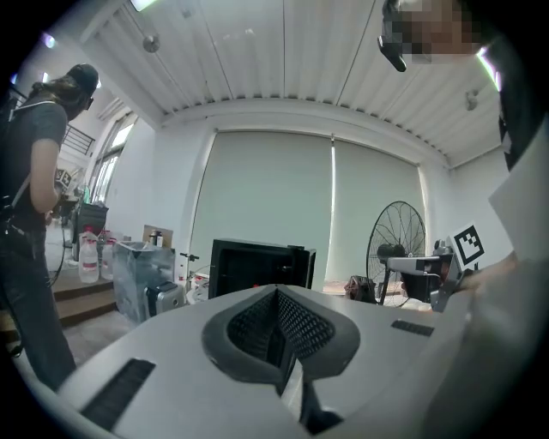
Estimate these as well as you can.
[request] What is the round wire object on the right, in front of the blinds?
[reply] It looks like a large fan with a black wire cage.
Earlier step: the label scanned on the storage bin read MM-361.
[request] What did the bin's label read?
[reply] The bin's label read MM-361.
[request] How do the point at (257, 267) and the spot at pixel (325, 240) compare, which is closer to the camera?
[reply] the point at (257, 267)
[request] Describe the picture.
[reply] A wide-angle gripper camera view shows a white-walled room with two people, covered windows, a black box-like object, a large fan and various containers.
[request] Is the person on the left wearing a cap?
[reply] Yes, the person on the left is wearing a dark cap.
